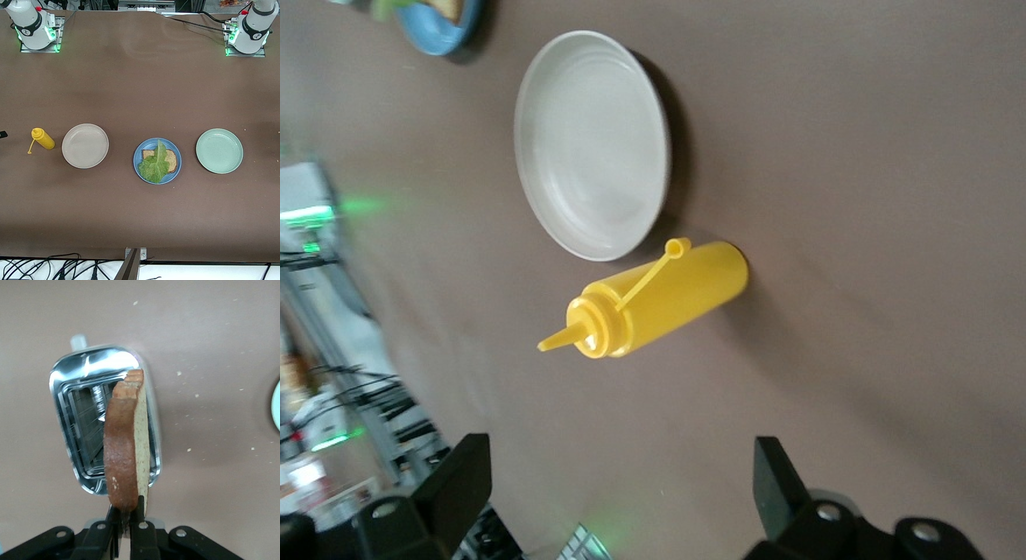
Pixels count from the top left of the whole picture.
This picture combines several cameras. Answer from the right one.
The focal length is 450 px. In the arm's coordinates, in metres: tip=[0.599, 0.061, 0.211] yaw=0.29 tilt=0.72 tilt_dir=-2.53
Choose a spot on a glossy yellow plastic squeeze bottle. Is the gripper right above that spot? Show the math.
Glossy yellow plastic squeeze bottle: pixel (658, 299)
Where the gripper would land: (827, 291)
Offset right in the image ≈ -0.064 m
Offset up in the image ≈ 0.012 m
Image right, in the arm's axes = (cos(yaw), sin(yaw)) = (cos(0.29), sin(0.29)) = (0.958, 0.286)
Image up, in the arm's axes = (-sin(yaw), cos(yaw)) = (-0.286, 0.958)
Move = offset right × image right + offset up × image up = -0.064 × (0.958, 0.286) + 0.012 × (-0.286, 0.958) = (-0.065, -0.007) m
Goal = tip + move = (0.599, 0.061) + (-0.065, -0.007) = (0.534, 0.054) m
Length of the move = √((-0.065)² + (-0.007)²) = 0.065 m
Lined up (within 0.02 m)? 0.065 ≥ 0.02, so no
